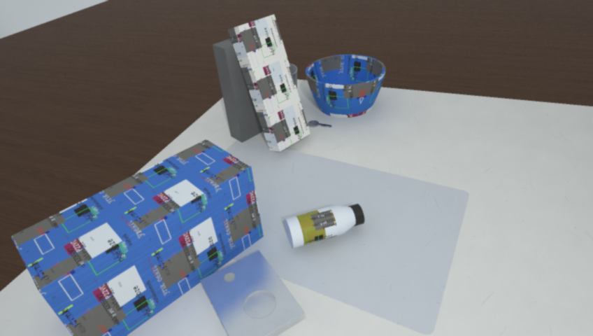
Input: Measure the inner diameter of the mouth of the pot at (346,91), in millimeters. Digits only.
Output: 160
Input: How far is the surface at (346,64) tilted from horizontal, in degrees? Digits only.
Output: 78
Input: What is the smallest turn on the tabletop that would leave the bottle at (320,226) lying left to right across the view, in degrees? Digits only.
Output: 17
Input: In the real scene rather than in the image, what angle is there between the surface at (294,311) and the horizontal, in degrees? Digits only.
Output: 0
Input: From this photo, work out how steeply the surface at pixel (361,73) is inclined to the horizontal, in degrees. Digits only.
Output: 74
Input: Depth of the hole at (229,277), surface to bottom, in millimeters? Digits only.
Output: 8
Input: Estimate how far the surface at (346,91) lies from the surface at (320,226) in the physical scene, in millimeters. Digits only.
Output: 342
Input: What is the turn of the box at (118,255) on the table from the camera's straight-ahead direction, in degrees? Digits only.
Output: 49
